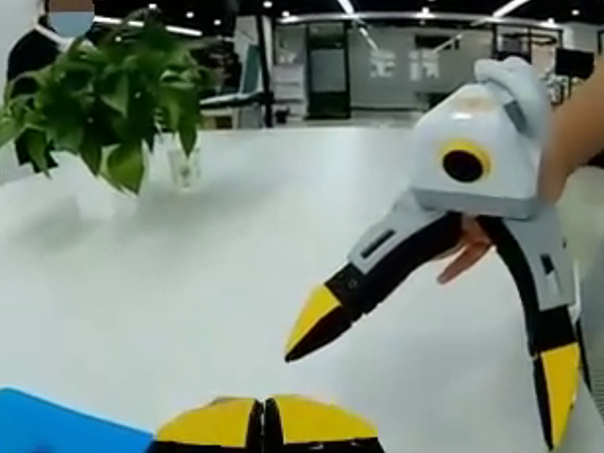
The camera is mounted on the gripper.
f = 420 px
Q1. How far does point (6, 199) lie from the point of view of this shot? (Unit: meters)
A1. around 0.807 meters

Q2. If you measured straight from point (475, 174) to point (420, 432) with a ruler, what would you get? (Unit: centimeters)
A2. around 15.9 centimeters

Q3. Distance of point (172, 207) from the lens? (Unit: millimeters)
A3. around 701 millimeters

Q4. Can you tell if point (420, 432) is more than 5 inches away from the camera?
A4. yep

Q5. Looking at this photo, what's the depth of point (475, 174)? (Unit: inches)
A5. around 8.0 inches

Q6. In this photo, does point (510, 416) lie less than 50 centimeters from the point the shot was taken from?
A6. yep

